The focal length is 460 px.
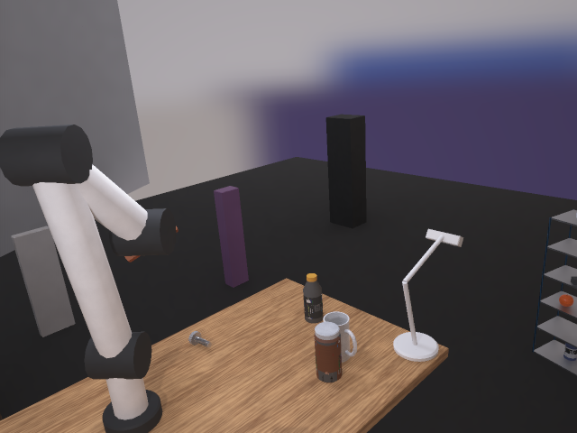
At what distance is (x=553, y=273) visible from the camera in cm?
228.3

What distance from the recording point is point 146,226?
89.2 cm

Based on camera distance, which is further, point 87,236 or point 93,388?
point 93,388

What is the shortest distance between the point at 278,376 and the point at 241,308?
1.183ft

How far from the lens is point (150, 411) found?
3.280 ft

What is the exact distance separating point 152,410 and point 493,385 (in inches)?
71.81

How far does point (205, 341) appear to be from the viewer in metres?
1.251

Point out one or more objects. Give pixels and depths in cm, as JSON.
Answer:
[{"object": "bottle", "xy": [313, 299], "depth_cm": 131.7}, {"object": "bolt", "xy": [198, 339], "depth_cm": 126.3}, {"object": "jar", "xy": [328, 352], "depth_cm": 106.2}]

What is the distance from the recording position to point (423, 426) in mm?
2016

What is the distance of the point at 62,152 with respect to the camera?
0.702 metres

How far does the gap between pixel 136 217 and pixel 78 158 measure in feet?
0.550

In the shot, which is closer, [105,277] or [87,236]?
[87,236]

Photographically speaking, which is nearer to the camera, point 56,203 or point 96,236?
point 56,203

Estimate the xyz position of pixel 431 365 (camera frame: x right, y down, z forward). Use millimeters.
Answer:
(358, 373, 1143)

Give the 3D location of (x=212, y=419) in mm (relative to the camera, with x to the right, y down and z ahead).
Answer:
(-169, 451, 1012)

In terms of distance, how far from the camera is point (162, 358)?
48.58 inches

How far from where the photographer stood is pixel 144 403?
100.1 cm

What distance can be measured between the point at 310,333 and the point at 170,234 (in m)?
0.550
